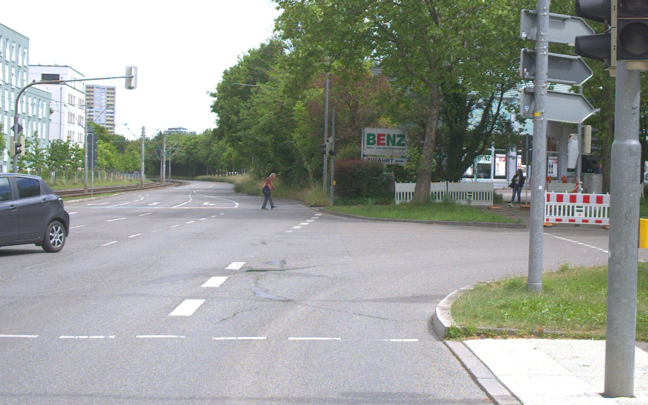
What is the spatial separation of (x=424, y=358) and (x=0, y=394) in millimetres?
3627

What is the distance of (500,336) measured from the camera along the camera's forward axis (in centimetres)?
1094

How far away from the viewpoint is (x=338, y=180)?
5553 cm

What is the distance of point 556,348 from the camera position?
10.6 metres

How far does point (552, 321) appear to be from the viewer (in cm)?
1163

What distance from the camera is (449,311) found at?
12386 mm

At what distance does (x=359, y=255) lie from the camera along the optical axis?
2283 cm

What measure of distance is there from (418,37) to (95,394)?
144 feet

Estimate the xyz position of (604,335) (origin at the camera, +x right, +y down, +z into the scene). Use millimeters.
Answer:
(2612, 1235, 11125)

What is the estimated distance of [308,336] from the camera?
448 inches

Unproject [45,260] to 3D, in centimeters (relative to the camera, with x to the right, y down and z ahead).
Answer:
(-483, 100, 2063)

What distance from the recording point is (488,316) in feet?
38.9

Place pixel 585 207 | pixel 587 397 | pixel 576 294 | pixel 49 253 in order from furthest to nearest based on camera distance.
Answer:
pixel 585 207
pixel 49 253
pixel 576 294
pixel 587 397

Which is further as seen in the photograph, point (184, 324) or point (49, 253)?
point (49, 253)

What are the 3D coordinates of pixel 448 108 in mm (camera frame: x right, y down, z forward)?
(4889, -3659, 46673)

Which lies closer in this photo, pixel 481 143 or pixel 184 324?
pixel 184 324

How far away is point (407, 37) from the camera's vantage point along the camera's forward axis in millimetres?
45586

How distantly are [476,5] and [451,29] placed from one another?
6.43m

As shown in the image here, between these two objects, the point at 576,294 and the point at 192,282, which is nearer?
the point at 576,294

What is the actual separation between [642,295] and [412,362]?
5393 millimetres

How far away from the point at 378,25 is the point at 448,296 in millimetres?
27929

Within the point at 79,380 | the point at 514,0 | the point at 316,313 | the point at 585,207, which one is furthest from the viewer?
the point at 585,207

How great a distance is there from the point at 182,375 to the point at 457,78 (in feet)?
135
